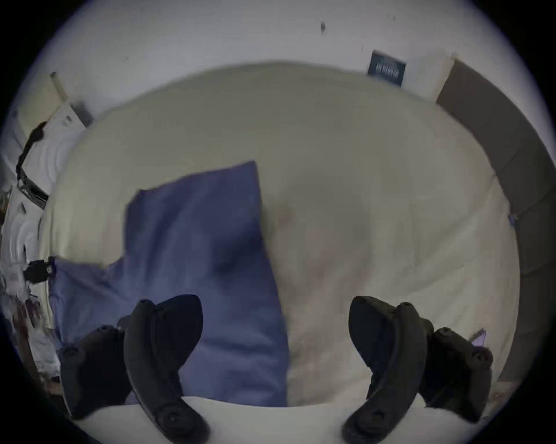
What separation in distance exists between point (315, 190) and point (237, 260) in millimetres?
107

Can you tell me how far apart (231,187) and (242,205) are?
27 mm

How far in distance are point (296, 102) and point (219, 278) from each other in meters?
0.310

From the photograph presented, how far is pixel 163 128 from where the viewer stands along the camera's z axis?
233mm

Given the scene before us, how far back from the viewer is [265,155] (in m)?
0.193

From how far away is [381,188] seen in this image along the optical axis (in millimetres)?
174

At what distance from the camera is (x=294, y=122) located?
0.223m

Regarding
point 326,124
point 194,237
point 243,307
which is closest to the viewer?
point 243,307

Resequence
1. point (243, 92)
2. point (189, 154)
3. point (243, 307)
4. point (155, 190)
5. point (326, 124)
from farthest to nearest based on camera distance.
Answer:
point (243, 92)
point (326, 124)
point (189, 154)
point (155, 190)
point (243, 307)

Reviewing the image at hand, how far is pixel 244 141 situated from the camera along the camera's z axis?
205mm

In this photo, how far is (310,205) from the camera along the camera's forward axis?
166 mm

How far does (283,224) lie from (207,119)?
23.4 cm

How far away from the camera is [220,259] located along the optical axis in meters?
0.146

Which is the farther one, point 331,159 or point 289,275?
point 331,159

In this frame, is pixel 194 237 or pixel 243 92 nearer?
pixel 194 237

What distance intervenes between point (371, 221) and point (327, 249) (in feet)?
0.199

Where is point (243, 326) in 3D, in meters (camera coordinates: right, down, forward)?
(-0.030, 0.091, 0.123)

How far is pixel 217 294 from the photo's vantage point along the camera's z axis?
0.132 meters

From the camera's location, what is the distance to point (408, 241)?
0.148 m

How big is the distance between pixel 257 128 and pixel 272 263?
192 millimetres

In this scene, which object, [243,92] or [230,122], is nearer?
[230,122]

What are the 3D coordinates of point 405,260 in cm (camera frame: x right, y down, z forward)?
(13.8, 4.1, 14.1)

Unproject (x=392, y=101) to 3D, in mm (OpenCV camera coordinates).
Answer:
(307, -324, 288)
